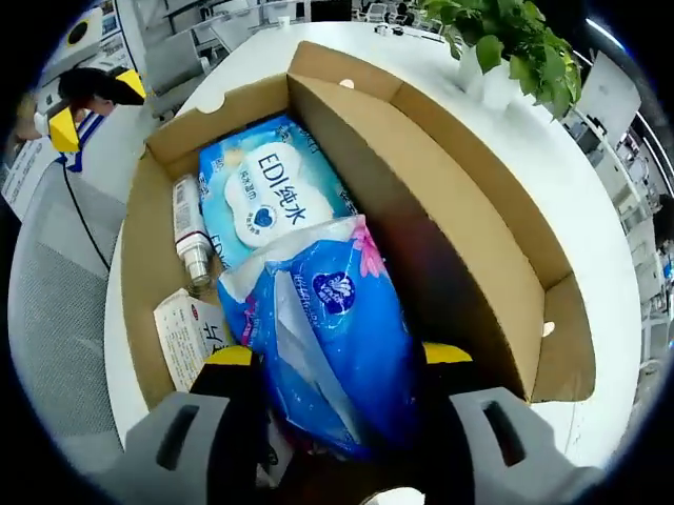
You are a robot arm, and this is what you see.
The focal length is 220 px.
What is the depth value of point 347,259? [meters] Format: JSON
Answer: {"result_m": 0.096}
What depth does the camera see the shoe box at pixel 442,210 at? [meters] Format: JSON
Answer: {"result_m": 0.099}
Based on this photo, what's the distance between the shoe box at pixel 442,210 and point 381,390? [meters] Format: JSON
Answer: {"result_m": 0.087}
